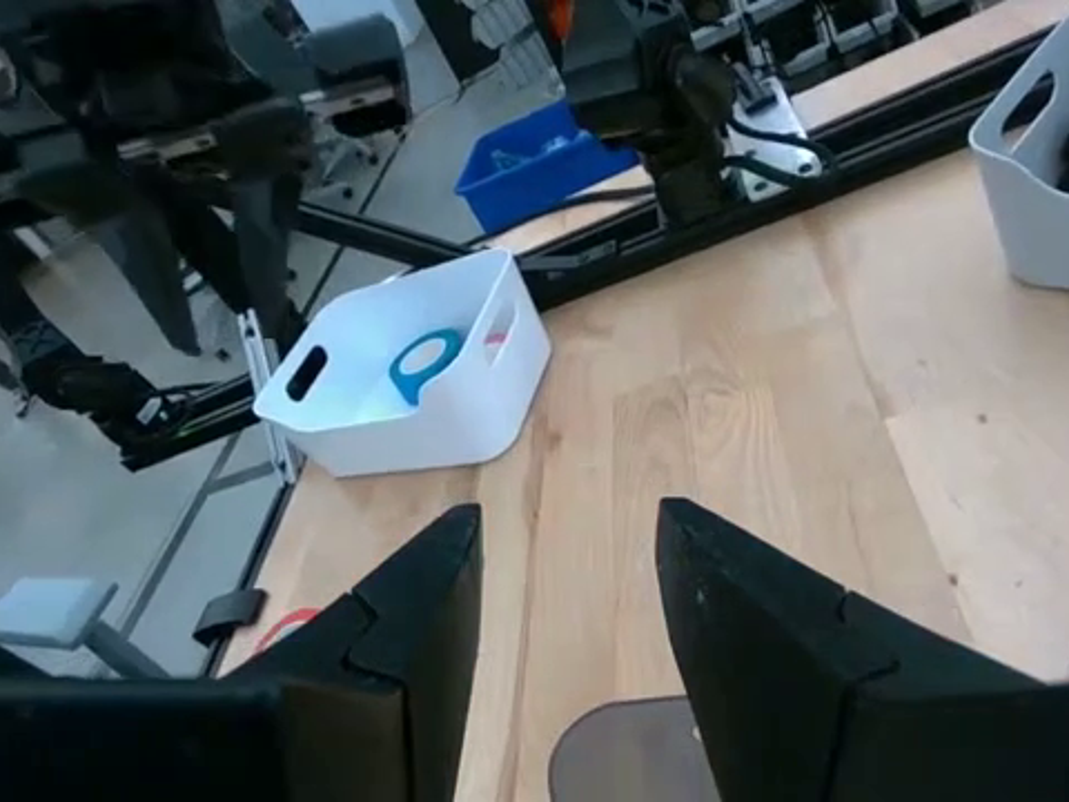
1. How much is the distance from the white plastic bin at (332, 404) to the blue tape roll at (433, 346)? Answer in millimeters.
92
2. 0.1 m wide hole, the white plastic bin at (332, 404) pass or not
No.
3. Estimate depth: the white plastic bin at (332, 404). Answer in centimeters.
57.4
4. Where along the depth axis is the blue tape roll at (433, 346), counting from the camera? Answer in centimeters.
56.8
